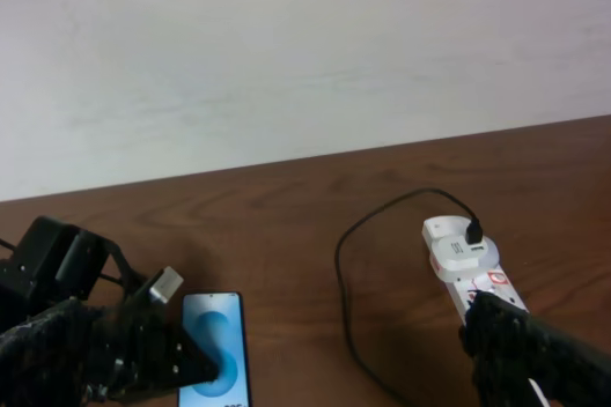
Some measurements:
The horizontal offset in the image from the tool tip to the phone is 76 mm left.
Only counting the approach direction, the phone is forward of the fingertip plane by 306 mm.
